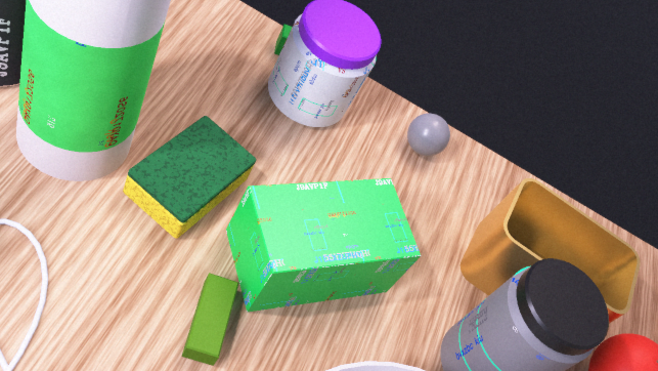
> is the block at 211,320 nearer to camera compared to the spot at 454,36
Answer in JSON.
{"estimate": true}
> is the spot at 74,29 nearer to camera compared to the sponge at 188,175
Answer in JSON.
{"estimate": true}
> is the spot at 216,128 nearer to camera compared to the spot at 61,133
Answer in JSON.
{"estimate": false}
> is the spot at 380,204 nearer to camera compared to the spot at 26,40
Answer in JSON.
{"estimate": false}
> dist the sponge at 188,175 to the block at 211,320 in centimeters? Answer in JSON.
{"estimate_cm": 11.9}
